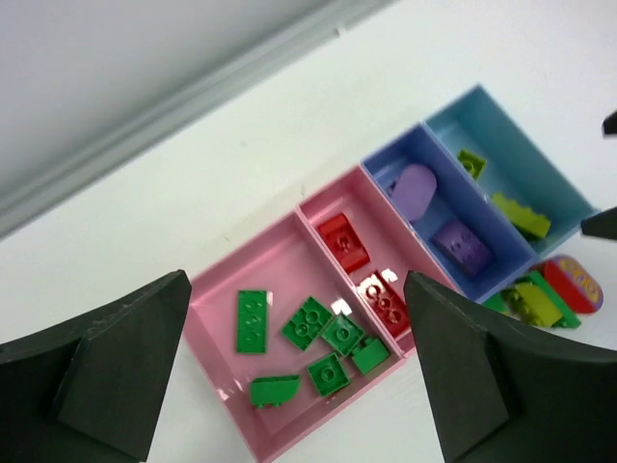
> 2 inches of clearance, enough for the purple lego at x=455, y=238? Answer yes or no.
Yes
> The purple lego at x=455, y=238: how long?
2.3 inches
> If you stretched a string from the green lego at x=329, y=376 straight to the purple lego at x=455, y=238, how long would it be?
7.4 inches
